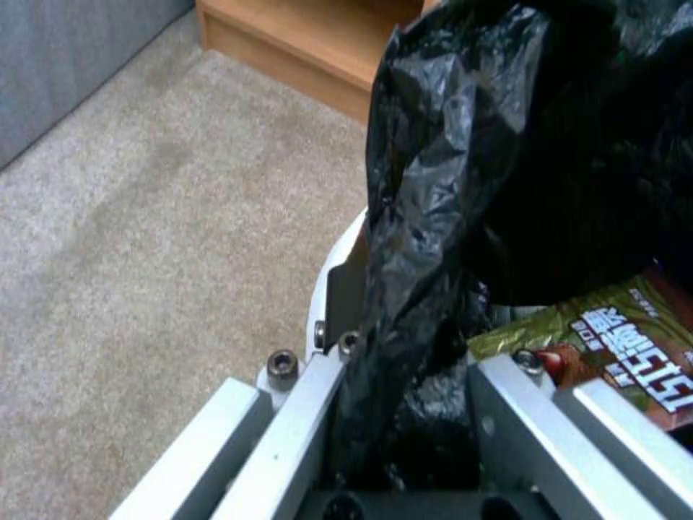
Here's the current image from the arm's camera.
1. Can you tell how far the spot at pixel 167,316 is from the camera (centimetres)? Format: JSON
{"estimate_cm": 39.9}
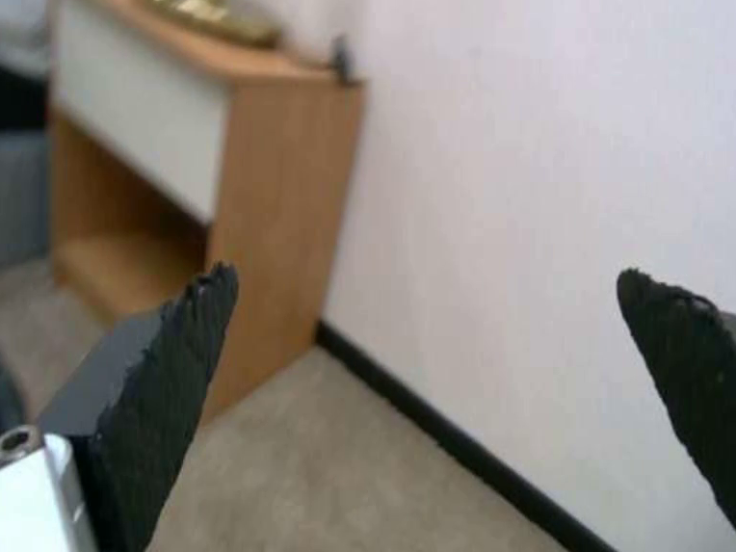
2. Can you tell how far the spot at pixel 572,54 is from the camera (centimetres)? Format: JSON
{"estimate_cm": 69.3}
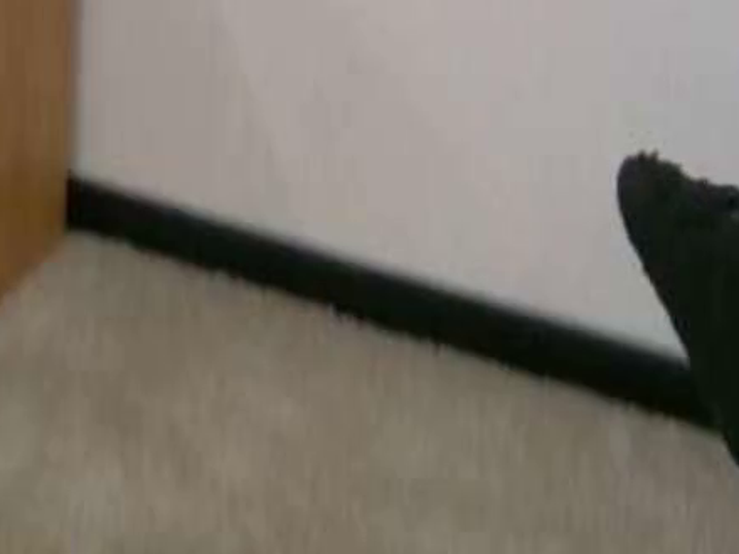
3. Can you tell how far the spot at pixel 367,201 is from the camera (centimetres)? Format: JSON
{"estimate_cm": 83.9}
